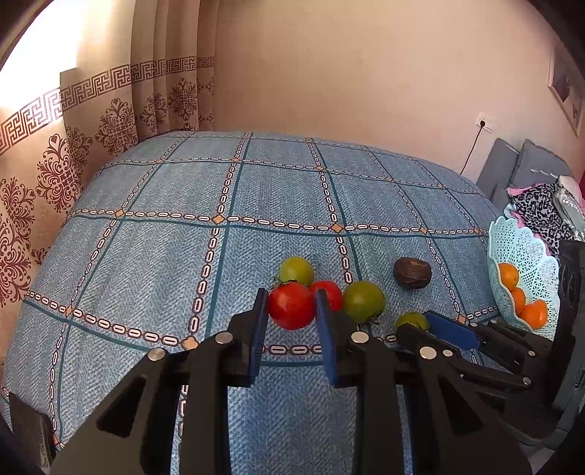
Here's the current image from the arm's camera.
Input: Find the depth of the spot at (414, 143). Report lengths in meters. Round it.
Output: 1.03
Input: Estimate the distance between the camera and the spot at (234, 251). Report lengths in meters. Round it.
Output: 0.20
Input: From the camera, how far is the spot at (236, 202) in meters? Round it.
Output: 0.25
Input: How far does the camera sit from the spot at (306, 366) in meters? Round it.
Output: 0.14
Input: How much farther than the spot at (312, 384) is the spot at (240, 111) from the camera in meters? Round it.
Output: 0.80
